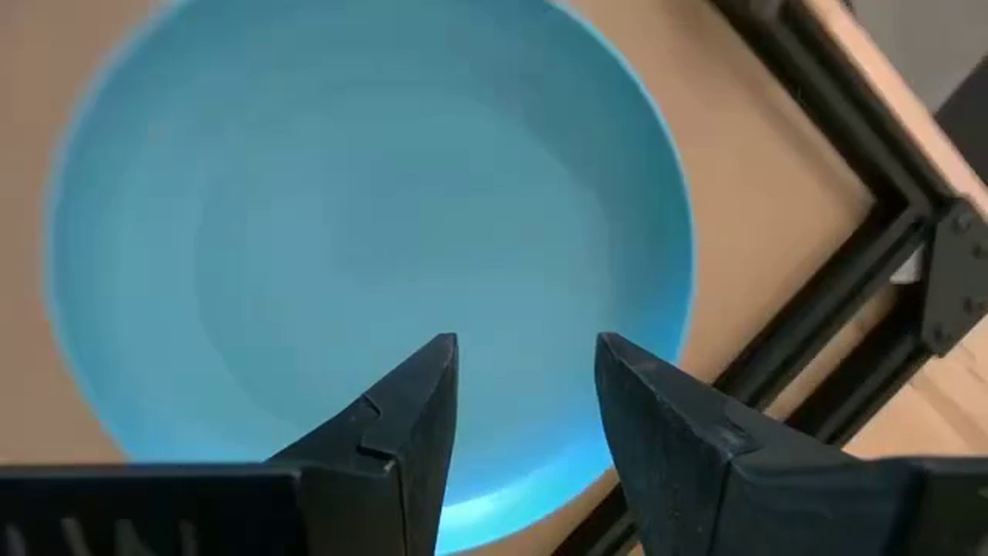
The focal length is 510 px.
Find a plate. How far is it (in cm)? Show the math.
Pixel: (354, 232)
Edges: (50, 278), (693, 278)
Size in the image = 693 - 50 = 643 px
True size ≈ 27.4 cm
Distance from the camera = focal length × true size / size in the image = 510 × 27.4 / 643 = 21.7 cm
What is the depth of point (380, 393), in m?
0.07
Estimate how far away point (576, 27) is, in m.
0.20
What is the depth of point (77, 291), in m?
0.21
